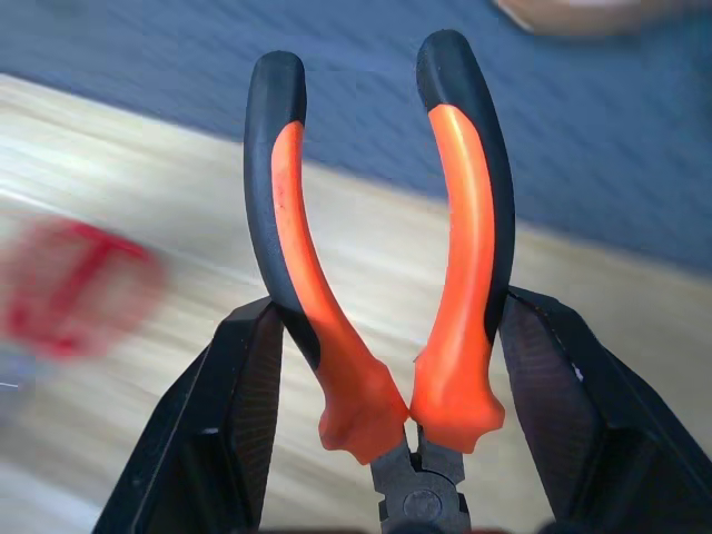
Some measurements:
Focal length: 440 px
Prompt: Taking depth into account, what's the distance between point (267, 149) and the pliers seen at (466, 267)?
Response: About 4.7cm.

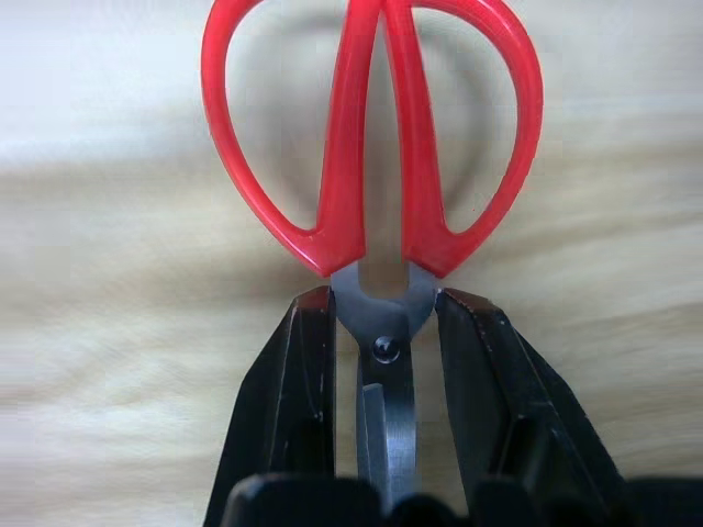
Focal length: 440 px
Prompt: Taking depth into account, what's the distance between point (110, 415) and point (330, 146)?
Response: About 9.3cm.

